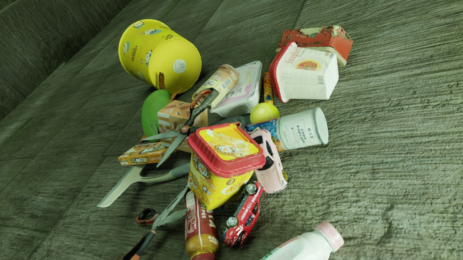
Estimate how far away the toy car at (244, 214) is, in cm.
56.8
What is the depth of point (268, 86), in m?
0.841
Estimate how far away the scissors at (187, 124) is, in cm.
70.0
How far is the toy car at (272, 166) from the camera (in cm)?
61.1
